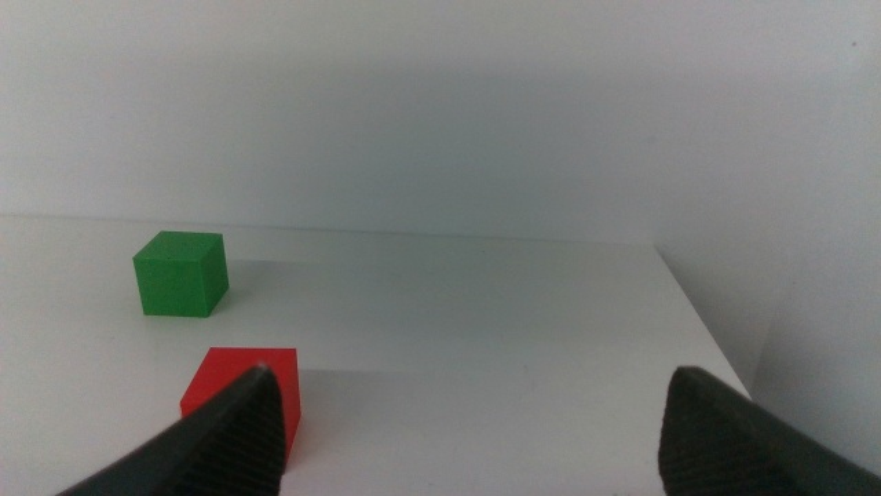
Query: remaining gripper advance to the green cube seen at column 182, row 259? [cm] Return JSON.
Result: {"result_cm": 33.4}
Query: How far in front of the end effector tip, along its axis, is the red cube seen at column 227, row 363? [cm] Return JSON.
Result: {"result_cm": 20.4}
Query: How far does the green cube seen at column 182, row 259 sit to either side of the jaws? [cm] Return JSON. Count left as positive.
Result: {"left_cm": 20.1}
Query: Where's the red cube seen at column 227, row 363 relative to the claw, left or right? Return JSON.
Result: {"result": "left"}
